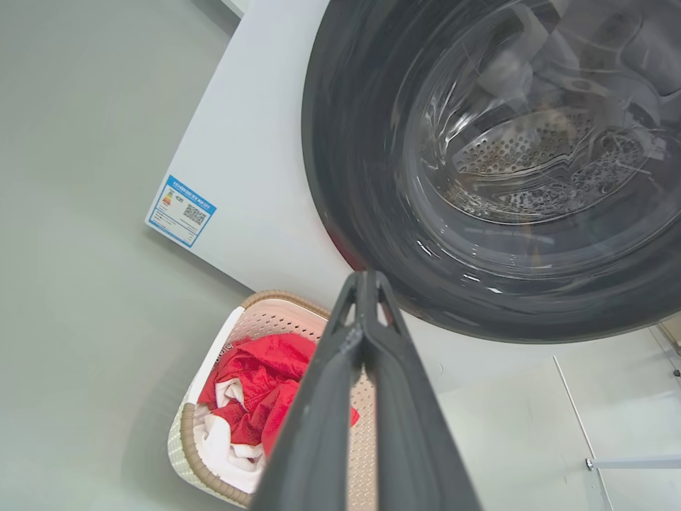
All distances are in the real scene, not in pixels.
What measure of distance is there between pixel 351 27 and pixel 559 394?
1371 mm

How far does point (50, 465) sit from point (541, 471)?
107.3cm

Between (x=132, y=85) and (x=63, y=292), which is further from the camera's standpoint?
(x=132, y=85)

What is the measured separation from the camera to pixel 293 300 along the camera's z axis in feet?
1.50

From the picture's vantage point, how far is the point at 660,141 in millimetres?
294

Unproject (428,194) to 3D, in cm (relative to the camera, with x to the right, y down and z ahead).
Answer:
(9.9, -6.8, 38.2)

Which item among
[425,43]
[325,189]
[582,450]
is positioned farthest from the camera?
[582,450]

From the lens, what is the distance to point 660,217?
0.33m

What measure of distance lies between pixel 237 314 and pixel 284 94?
0.23m

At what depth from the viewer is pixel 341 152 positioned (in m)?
0.34

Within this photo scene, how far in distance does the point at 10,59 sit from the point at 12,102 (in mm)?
91

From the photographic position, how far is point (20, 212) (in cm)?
45.1

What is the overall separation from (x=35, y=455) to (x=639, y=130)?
26.24 inches

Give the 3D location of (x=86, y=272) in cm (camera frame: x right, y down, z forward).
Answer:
(-33.3, 2.2, 46.4)

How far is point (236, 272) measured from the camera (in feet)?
1.77

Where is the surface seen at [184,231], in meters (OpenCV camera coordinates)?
(-0.221, -0.034, 0.504)

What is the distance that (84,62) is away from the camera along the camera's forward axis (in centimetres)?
63.0

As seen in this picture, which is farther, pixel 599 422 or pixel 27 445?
pixel 599 422

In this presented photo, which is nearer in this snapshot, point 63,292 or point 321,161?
point 321,161

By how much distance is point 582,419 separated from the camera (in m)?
1.16

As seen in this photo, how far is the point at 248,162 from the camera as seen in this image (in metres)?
0.40

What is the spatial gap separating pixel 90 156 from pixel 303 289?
388 millimetres

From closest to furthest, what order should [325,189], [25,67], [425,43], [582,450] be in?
1. [425,43]
2. [325,189]
3. [25,67]
4. [582,450]
